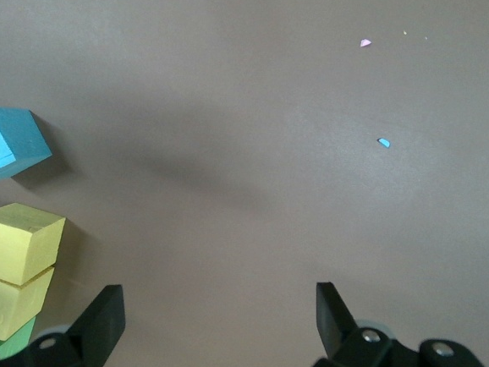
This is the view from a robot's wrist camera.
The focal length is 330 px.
In the gripper's forward direction, the gap from the tips to the loose light blue block located at <3, 143> measures 6.6 inches.
The left/right gap between the gripper fingers and the loose light blue block located at <3, 143> measures 8.8 inches left.
Per the wrist feed, pointing the jaws at the loose light blue block located at <3, 143> needs a move up.
